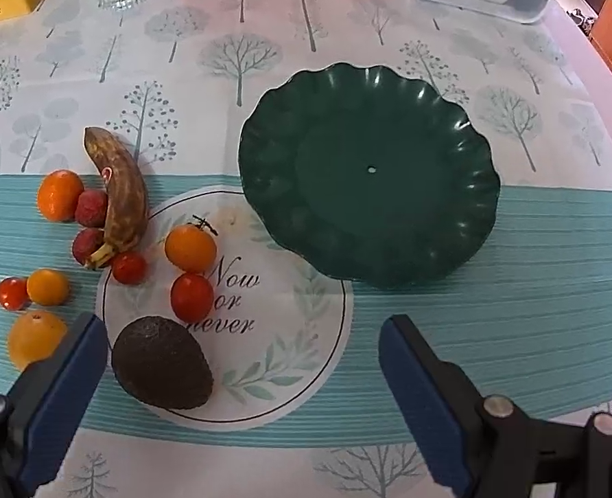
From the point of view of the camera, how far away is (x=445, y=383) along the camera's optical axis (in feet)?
0.309

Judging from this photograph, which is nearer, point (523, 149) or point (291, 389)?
point (291, 389)

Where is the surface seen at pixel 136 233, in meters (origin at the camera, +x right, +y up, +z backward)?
(-0.133, 0.011, -0.312)

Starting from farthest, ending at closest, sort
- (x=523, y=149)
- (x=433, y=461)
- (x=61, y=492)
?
(x=523, y=149)
(x=61, y=492)
(x=433, y=461)

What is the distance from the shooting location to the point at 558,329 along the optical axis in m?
0.335

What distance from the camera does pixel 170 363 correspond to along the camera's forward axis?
10.14 inches

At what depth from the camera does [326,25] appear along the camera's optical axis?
485 mm

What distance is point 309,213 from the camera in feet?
1.159

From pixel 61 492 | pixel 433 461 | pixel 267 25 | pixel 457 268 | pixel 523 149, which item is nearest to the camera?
pixel 433 461

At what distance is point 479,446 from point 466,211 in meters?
0.307

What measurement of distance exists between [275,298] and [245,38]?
326 mm

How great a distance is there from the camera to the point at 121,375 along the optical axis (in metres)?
0.256

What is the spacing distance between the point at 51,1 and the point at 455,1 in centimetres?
64.3

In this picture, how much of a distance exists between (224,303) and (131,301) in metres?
0.076

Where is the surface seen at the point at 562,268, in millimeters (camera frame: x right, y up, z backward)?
(258, -26, -362)

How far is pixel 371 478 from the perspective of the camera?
27.6 cm

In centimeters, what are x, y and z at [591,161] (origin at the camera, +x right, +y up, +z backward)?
(36.2, 9.5, -42.7)

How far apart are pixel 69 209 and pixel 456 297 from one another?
0.340m

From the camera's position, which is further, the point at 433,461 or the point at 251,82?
the point at 251,82

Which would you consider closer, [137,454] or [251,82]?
[137,454]

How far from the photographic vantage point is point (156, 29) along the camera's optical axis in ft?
1.516

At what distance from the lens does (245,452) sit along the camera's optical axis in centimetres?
27.7

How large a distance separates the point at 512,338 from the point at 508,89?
0.313 meters
